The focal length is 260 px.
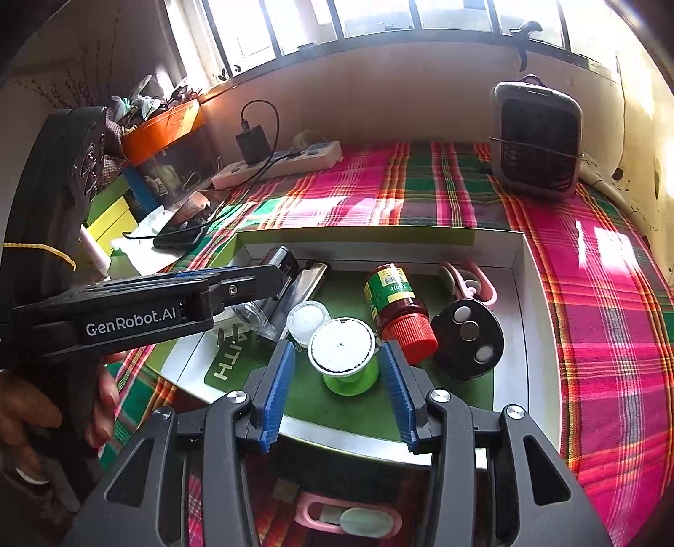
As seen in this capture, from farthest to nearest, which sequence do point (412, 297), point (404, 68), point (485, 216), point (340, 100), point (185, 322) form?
point (340, 100) > point (404, 68) > point (485, 216) > point (412, 297) > point (185, 322)

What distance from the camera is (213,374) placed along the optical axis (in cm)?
16.5

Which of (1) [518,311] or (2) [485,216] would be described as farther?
(2) [485,216]

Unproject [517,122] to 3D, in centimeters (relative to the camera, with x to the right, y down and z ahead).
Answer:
(19.5, -17.1, 18.6)

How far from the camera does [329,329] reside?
13.4 cm

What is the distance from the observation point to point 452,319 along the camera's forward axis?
134mm

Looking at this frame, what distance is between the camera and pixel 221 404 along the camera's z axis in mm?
72

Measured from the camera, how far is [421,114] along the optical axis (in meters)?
0.372

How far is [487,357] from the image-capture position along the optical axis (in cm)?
11.5

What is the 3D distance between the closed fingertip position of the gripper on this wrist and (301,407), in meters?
0.043

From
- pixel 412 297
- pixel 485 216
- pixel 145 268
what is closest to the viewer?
pixel 412 297

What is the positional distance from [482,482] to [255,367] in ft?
0.514

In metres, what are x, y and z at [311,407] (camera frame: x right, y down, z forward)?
(-0.014, 0.072, 0.138)

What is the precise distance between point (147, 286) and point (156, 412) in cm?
4.3

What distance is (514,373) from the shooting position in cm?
11.8

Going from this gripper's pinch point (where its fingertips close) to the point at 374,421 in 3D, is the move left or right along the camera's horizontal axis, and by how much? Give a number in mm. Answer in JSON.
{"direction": "right", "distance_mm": 20}

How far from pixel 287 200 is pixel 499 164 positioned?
0.892 feet

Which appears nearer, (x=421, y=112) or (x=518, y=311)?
(x=518, y=311)

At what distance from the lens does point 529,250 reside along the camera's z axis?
13.2 centimetres

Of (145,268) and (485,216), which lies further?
(145,268)

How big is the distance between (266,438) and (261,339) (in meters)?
0.111

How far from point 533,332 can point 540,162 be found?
0.210 m

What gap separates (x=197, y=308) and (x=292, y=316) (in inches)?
3.46

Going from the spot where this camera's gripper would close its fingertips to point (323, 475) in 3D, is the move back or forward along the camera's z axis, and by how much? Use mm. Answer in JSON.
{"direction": "back", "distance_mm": 25}

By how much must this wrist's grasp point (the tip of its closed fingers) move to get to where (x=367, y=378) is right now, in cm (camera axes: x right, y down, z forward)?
(1.7, 1.7, 0.8)

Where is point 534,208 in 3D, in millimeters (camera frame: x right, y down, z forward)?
(219, -81, 214)

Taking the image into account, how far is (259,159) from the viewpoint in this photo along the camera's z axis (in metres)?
0.431
